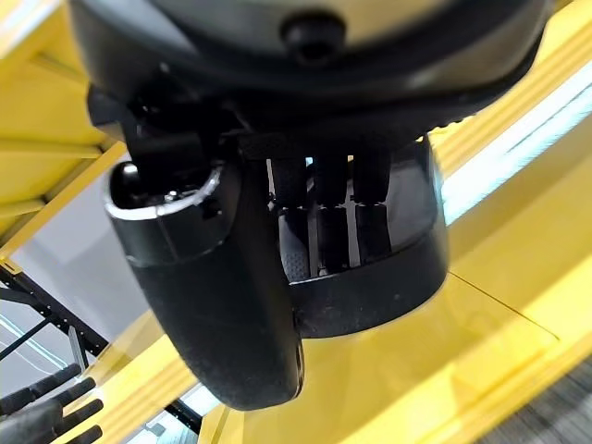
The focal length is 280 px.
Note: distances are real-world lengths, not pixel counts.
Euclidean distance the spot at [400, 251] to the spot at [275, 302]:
4.4 centimetres
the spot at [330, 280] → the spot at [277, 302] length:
2.1 centimetres
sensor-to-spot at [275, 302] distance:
7.2 centimetres
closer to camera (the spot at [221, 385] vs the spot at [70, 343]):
the spot at [221, 385]
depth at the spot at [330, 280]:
8.7 centimetres
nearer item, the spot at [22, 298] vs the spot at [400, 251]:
the spot at [400, 251]
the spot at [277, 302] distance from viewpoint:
7.3 centimetres
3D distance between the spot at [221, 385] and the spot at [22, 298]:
93.5 centimetres
